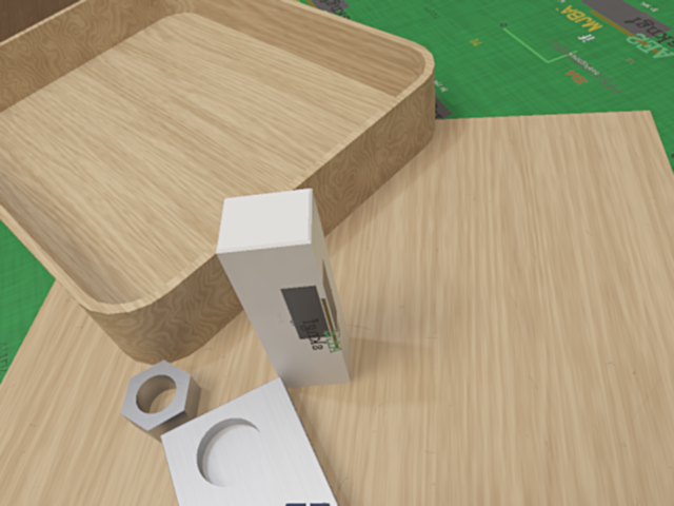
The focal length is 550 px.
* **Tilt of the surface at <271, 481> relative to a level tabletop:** 0 deg
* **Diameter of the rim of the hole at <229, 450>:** 2.5 centimetres
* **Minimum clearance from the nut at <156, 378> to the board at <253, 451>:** 0.4 centimetres
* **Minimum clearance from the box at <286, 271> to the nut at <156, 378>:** 3.5 centimetres
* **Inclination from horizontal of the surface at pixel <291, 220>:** 0 deg
